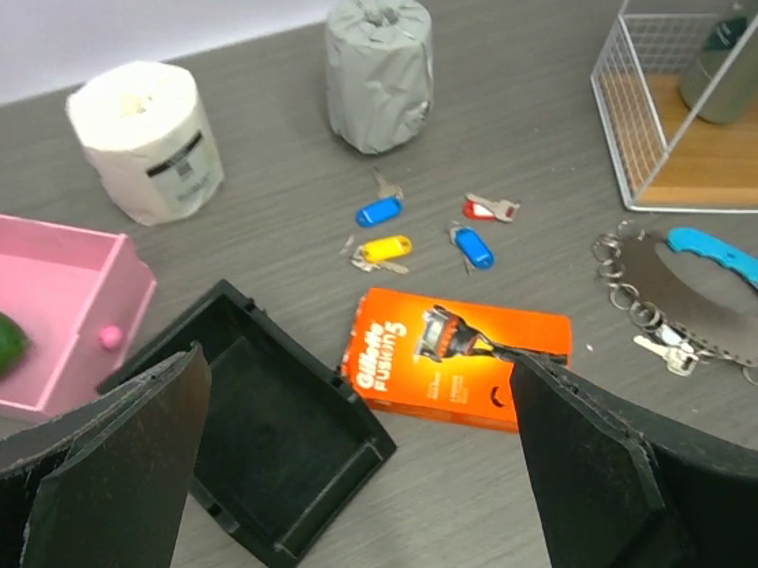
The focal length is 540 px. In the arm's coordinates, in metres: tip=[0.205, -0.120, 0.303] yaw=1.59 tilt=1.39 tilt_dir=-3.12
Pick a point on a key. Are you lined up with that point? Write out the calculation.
Key: at (389, 189)
Going straight down, the gripper lands at: (369, 516)
Offset right in the image ≈ 0.020 m
Offset up in the image ≈ 0.312 m
Image right, in the arm's axes = (cos(yaw), sin(yaw)) = (cos(1.59), sin(1.59)) = (-0.019, 1.000)
Image up, in the arm's axes = (-sin(yaw), cos(yaw)) = (-1.000, -0.019)
Move = offset right × image right + offset up × image up = 0.020 × (-0.019, 1.000) + 0.312 × (-1.000, -0.019) = (-0.312, 0.014) m
New position = tip + move = (0.205, -0.120) + (-0.312, 0.014) = (-0.107, -0.106) m
Length of the move = √((-0.312)² + 0.014²) = 0.312 m
Lined up (within 0.02 m)? 0.312 ≥ 0.02, so no
